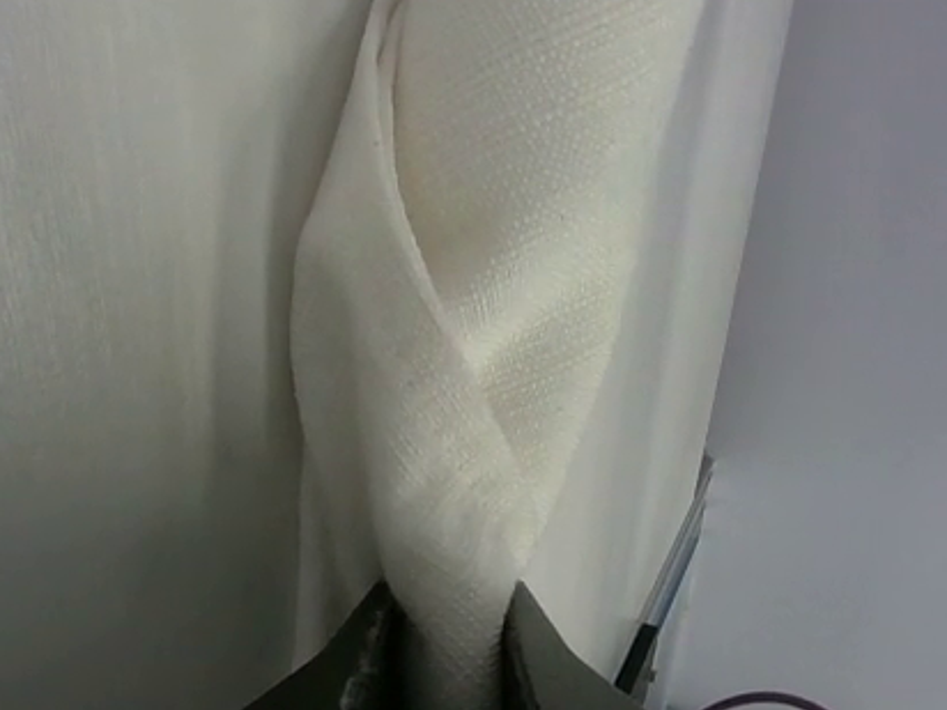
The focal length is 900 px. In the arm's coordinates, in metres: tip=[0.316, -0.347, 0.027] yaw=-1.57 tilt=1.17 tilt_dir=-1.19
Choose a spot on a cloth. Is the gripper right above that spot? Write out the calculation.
Cloth: pixel (474, 226)
Spot straight below the gripper: (330, 566)
Error right in the image ~ 0.000 m
Error up in the image ~ 0.061 m
Image right, in the arm's axes = (cos(yaw), sin(yaw)) = (cos(-1.57), sin(-1.57)) = (0.001, -1.000)
Image up, in the arm's axes = (-sin(yaw), cos(yaw)) = (1.000, 0.001)
Move = error right * image right + error up * image up = 0.000 * (0.001, -1.000) + 0.061 * (1.000, 0.001) = (0.061, 0.000) m
Goal = tip + move = (0.316, -0.347) + (0.061, 0.000) = (0.377, -0.347) m
Length of the move = sqrt(0.061**2 + 0.000**2) = 0.061 m
Lined up (within 0.02 m)? 0.061 >= 0.02, so no
